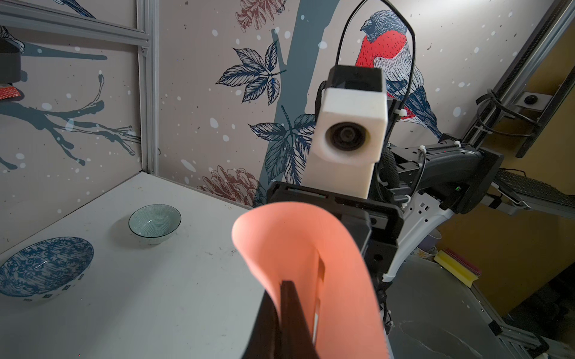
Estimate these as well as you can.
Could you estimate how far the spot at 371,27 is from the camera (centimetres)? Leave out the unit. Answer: 54.4
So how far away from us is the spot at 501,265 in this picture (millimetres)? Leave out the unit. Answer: 869
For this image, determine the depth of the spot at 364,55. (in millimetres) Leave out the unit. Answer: 572
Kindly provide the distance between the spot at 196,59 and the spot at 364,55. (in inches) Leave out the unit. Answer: 19.9
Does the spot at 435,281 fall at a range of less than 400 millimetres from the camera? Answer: no
